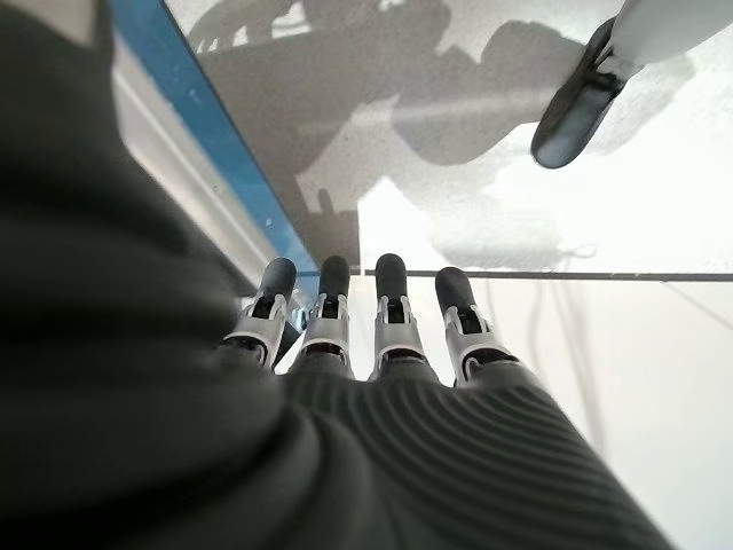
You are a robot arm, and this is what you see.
- Which sits further from the lens, the spot at pixel (527, 197) or the spot at pixel (235, 270)?
- The spot at pixel (527, 197).
- So how far away from us is the pale floor seen at (515, 206) in this picture in cm? Round it.
- 49 cm.
- Please compute the straight-line distance between the spot at pixel (410, 217) and the pale floor seen at (515, 206). I need it in cm. Round it.
- 15 cm.
- How far from the camera would you say the spot at pixel (347, 183) is in cm? Round it.
- 55 cm.
- What's the camera depth reading for the spot at pixel (518, 204) in cm? Round it.
- 49 cm.
- Which is closer to where the photo was taken from, the spot at pixel (514, 179) or the spot at pixel (192, 193)?
- The spot at pixel (192, 193).
- Compute the depth of the spot at pixel (410, 217) in camera coordinates. I need it in cm. Round it.
- 54 cm.
